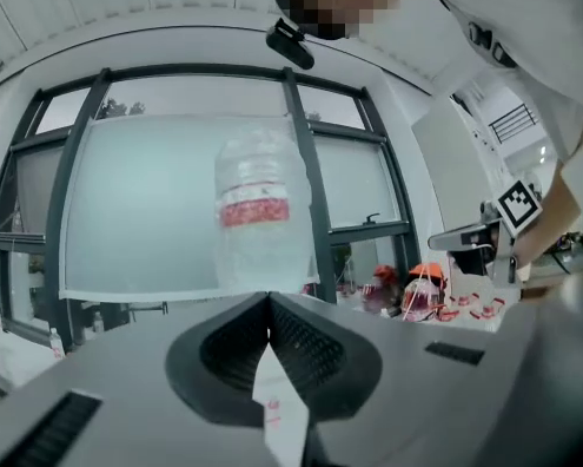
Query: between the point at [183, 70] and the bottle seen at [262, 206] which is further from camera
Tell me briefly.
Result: The point at [183, 70] is more distant.
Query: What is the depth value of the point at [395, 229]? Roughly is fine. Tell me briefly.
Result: 1.37 m from the camera.
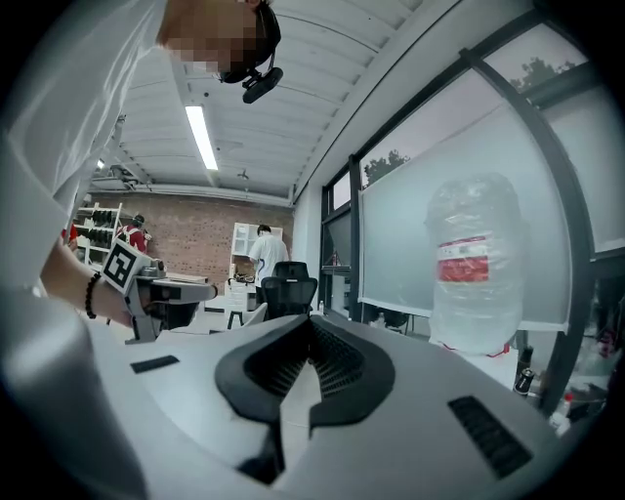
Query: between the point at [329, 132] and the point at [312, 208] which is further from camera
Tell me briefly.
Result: The point at [312, 208] is more distant.
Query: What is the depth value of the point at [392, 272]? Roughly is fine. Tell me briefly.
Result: 1.17 m from the camera.
